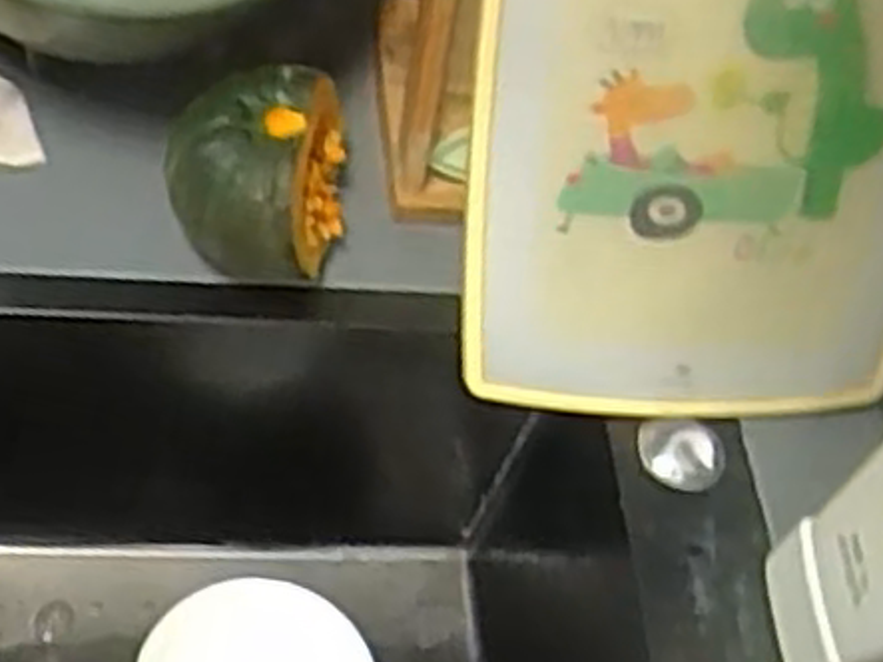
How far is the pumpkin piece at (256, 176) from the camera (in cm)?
60.7
